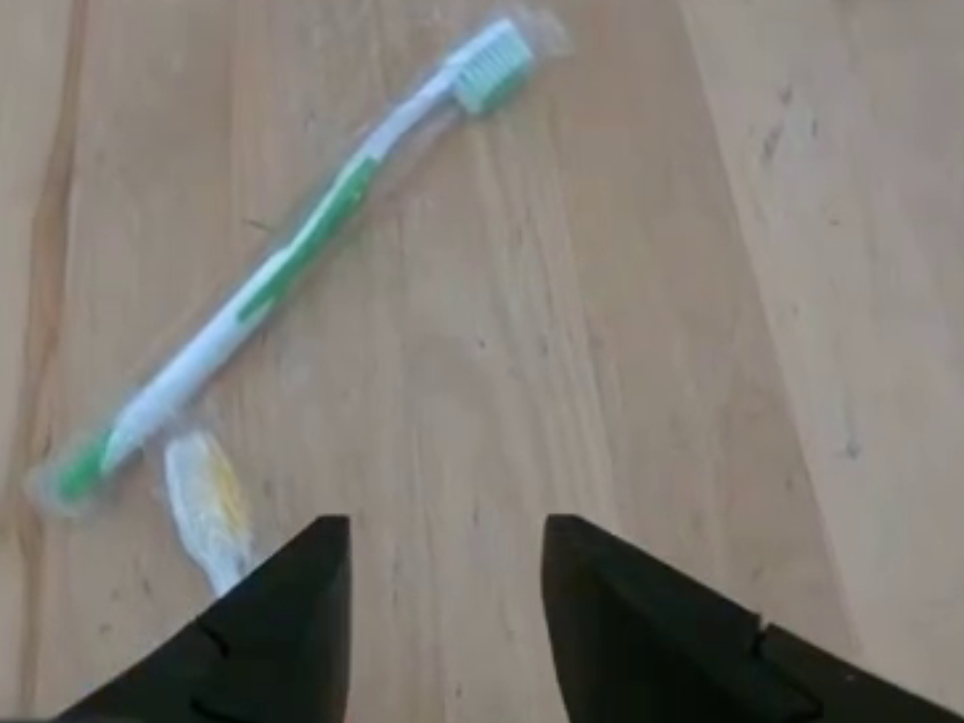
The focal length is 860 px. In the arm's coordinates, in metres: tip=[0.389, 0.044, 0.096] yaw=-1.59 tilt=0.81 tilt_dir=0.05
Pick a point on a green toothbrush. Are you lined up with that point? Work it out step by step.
Green toothbrush: pixel (284, 258)
Going straight down, the gripper lands at: (440, 663)
Error right in the picture ≈ -0.038 m
Error up in the picture ≈ 0.103 m
Picture right, in the arm's axes = (cos(yaw), sin(yaw)) = (cos(-1.59), sin(-1.59)) = (-0.019, -1.000)
Picture up, in the arm's axes = (-sin(yaw), cos(yaw)) = (1.000, -0.019)
Move = error right × picture right + error up × picture up = -0.038 × (-0.019, -1.000) + 0.103 × (1.000, -0.019) = (0.104, 0.036) m
New position = tip + move = (0.389, 0.044) + (0.104, 0.036) = (0.493, 0.080) m
Length of the move = √(0.104² + 0.036²) = 0.110 m
Lined up (within 0.02 m)? 0.110 ≥ 0.02, so no
